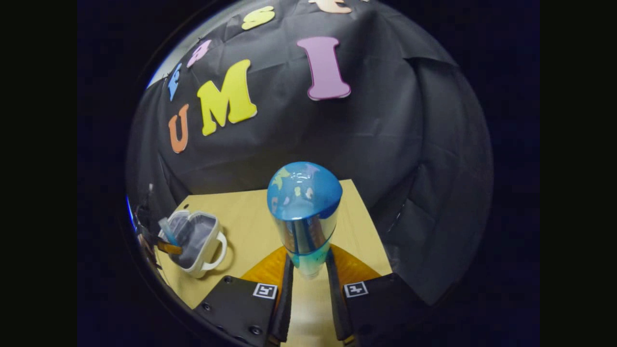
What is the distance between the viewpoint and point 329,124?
1.979ft

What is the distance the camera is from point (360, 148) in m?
0.661

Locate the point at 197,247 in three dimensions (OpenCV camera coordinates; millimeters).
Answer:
(-421, 302, 377)

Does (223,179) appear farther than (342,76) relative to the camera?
Yes

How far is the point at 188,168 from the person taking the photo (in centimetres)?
71.7

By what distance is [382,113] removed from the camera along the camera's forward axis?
577 mm

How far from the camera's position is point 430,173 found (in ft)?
2.094

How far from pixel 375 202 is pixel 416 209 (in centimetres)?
30.6

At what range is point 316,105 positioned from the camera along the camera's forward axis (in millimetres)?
557

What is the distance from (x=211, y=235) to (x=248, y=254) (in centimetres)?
14.1

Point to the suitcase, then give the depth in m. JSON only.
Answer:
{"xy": [205, 262], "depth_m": 0.295}

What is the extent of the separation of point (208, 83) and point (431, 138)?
1203 millimetres

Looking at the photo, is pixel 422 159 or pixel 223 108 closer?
pixel 223 108

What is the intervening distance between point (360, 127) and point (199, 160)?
0.865m

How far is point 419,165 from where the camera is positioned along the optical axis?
0.716 meters

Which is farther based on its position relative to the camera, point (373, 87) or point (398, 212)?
point (398, 212)

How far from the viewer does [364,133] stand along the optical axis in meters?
0.625

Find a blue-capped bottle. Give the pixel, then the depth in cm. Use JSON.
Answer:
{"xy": [303, 217], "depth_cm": 6.2}

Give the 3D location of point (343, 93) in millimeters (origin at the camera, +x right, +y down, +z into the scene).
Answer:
(136, -392, 524)
